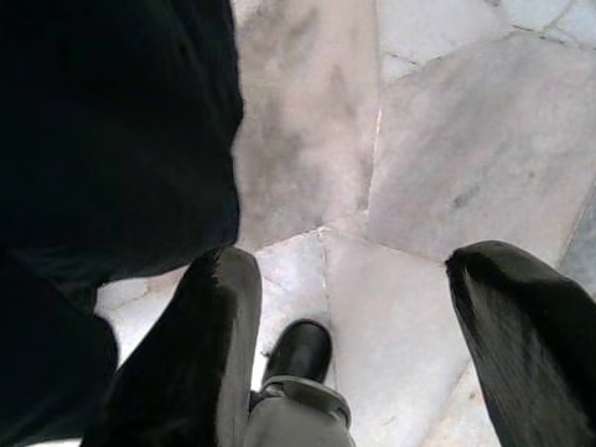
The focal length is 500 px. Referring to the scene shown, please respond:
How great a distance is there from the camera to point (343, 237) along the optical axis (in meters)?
0.637

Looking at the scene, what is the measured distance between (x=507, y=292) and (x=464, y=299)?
2.1 centimetres

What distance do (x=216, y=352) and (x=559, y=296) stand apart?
49 millimetres

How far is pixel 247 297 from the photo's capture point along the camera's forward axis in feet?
0.266

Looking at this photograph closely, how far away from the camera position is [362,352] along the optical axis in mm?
634

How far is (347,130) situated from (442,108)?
125mm

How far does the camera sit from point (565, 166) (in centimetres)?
63.8

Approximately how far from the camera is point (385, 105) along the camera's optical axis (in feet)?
2.103

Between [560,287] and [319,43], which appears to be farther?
[319,43]

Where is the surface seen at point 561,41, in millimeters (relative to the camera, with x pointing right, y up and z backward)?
(339, 235, -647)

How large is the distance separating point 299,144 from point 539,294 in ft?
1.897

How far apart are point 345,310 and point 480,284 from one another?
556 millimetres

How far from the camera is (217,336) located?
6.5 cm

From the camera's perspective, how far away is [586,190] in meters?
0.636

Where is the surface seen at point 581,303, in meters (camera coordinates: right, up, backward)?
(0.039, -0.011, -0.071)

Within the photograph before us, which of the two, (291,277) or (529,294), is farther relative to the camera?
(291,277)

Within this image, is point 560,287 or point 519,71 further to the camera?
point 519,71

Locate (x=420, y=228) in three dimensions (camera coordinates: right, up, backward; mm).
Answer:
(154, -5, -636)

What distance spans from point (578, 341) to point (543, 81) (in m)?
0.672

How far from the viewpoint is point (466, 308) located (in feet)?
0.319

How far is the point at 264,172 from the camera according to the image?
0.639 metres
